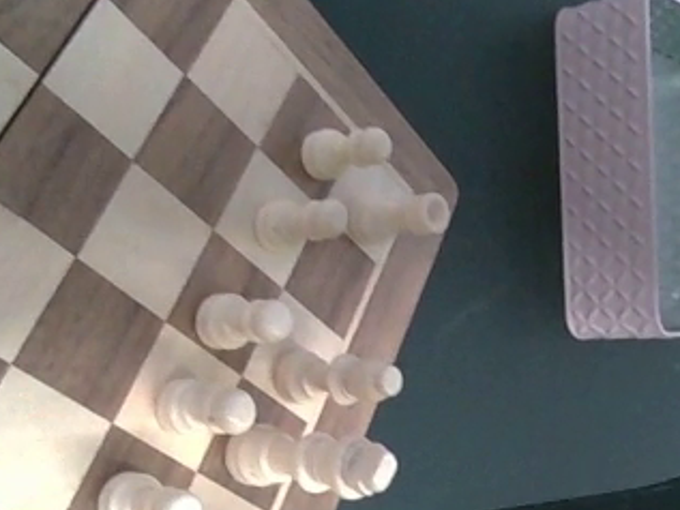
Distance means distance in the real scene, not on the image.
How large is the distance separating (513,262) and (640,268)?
0.061m

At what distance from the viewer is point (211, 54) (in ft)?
0.819

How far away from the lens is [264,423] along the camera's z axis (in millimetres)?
251

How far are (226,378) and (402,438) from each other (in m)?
0.109

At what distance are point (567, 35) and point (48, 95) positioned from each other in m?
0.290

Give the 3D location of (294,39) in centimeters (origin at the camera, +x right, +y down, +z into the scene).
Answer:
(-1.3, -6.6, 27.3)

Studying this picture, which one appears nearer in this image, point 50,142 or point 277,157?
point 50,142

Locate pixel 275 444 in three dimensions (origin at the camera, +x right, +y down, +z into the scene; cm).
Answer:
(-1.8, 5.2, 23.0)

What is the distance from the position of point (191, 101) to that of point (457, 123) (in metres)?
0.156

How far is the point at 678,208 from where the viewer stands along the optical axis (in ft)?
1.758

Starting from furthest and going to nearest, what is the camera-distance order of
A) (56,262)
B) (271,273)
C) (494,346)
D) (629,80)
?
(629,80)
(494,346)
(271,273)
(56,262)

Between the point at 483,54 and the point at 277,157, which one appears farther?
the point at 483,54

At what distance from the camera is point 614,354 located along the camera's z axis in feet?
1.498

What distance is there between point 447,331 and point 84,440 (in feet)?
0.588

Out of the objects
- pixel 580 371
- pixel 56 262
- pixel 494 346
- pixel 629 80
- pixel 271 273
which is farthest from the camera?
pixel 580 371

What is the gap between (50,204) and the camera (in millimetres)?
212

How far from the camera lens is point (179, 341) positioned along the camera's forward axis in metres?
0.233

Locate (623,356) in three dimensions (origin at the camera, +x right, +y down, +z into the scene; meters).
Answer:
(0.162, 0.058, 0.465)

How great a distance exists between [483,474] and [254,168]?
18.6 cm

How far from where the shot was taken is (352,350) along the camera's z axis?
279 mm

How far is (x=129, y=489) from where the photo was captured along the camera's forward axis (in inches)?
8.20

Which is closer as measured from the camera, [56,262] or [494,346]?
[56,262]

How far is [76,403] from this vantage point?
0.210 meters
